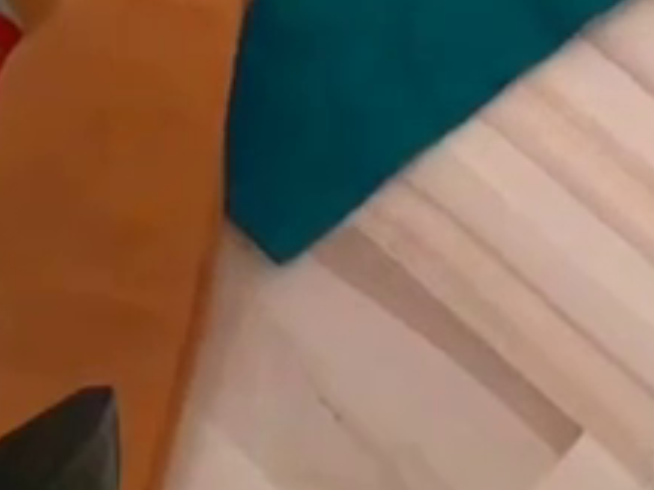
How far is pixel 341,135 from me, looking through this camera in inches? No need to be exact. 15
How far is pixel 619,461 from me, looking through this camera in inches? No need to be exact. 14
How far is pixel 500,377 from me, looking through this camera in inches? No need to be exact. 14
How far is pixel 622,476 from me, looking through this camera in inches? No need to be exact. 14
How far is pixel 601,434 from me, looking through this camera in inches? No need to be exact. 14
